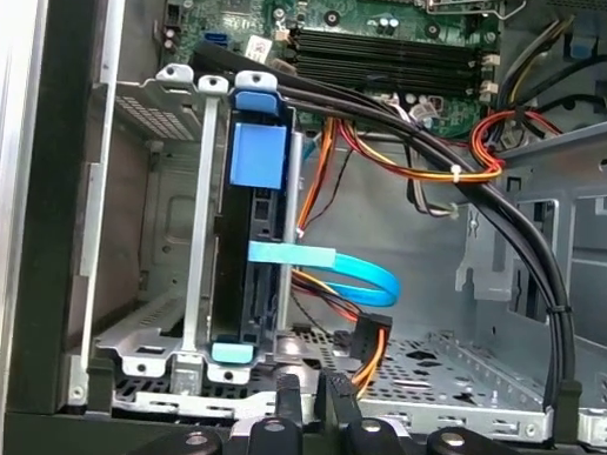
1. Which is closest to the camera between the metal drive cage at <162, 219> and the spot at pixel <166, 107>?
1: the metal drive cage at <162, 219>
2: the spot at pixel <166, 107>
2: the spot at pixel <166, 107>
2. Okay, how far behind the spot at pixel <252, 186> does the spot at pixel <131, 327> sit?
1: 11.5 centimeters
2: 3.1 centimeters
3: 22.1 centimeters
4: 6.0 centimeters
2: 3.1 centimeters
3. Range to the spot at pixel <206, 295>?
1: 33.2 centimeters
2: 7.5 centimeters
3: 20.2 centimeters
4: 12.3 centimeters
3: 20.2 centimeters
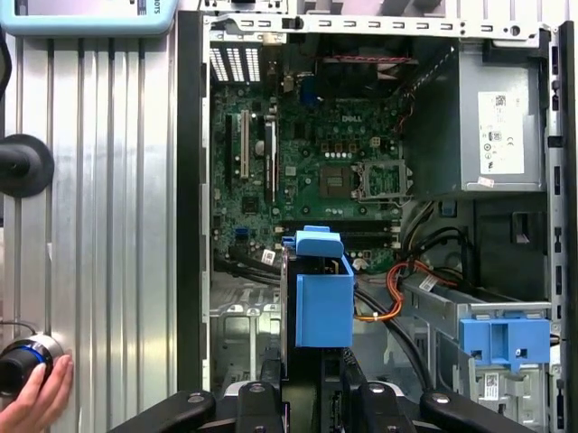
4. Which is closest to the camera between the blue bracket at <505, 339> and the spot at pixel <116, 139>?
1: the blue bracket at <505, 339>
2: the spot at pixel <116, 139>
1: the blue bracket at <505, 339>
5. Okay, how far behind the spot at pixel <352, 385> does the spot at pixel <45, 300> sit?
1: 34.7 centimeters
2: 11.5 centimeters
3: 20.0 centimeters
1: 34.7 centimeters
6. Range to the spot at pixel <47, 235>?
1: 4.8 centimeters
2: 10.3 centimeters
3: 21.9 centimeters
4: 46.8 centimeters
4: 46.8 centimeters
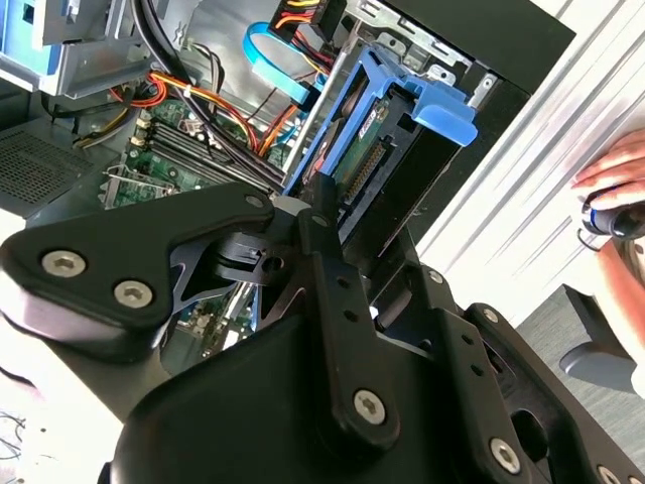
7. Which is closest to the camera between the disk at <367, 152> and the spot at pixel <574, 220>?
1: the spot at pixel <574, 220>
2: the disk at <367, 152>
2: the disk at <367, 152>
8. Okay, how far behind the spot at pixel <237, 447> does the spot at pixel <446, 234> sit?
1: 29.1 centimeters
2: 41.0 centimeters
2: 41.0 centimeters
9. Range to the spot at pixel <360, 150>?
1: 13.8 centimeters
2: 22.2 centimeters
1: 13.8 centimeters
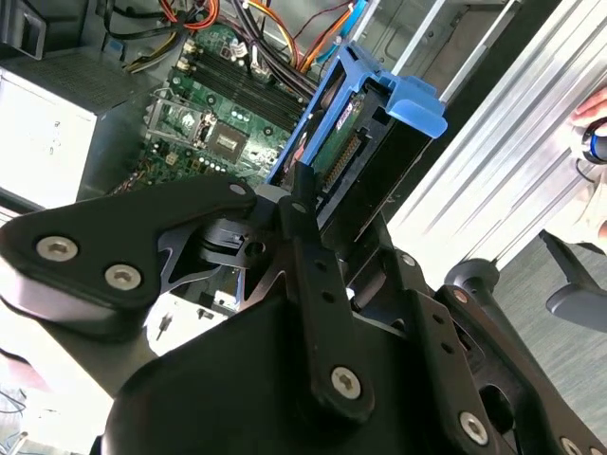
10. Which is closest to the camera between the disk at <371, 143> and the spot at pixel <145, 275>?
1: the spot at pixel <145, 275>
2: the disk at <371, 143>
1: the spot at pixel <145, 275>
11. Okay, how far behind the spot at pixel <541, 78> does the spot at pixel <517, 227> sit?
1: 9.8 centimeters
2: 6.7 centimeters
1: 9.8 centimeters
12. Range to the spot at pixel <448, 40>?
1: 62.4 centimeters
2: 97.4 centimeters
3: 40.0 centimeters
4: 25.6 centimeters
3: 40.0 centimeters
